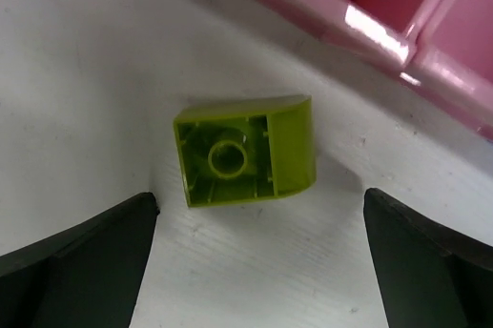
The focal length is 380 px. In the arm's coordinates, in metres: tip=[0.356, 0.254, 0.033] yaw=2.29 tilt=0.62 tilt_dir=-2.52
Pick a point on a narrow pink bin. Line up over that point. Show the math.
Narrow pink bin: pixel (487, 30)
Going straight down, the gripper lands at: (259, 193)
Offset right in the image ≈ 0.084 m
Offset up in the image ≈ 0.064 m
Image right, in the arm's axes = (cos(yaw), sin(yaw)) = (cos(2.29), sin(2.29)) = (-0.659, 0.752)
Image up, in the arm's axes = (-sin(yaw), cos(yaw)) = (-0.752, -0.659)
Move = offset right × image right + offset up × image up = 0.084 × (-0.659, 0.752) + 0.064 × (-0.752, -0.659) = (-0.103, 0.021) m
New position = tip + move = (0.356, 0.254) + (-0.103, 0.021) = (0.253, 0.275) m
Distance to move = √((-0.103)² + 0.021²) = 0.105 m
Lined up before moving (within 0.02 m)? 0.105 ≥ 0.02, so no
